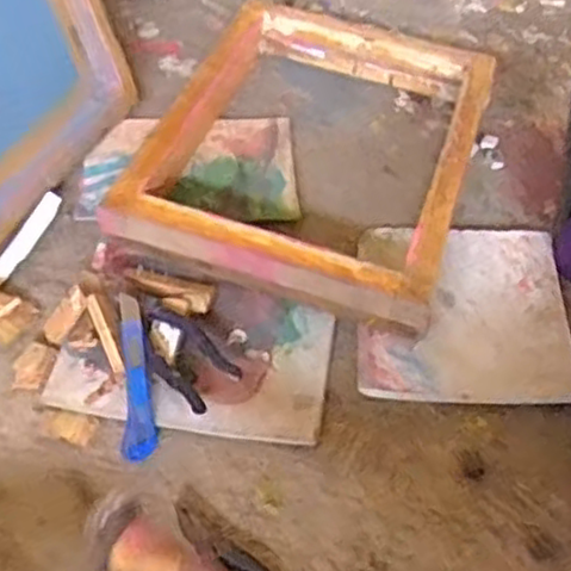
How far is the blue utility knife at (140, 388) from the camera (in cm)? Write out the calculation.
Edges: (137, 299), (139, 462)
Physical size across the view ≈ 16.1 cm
Size in pixels = √((139 - 137)² + (462 - 299)²) = 163 px
Focal length ≈ 830 px
Depth = focal length × physical size / size in pixels = 830 × 16.1 / 163 = 82.0 cm
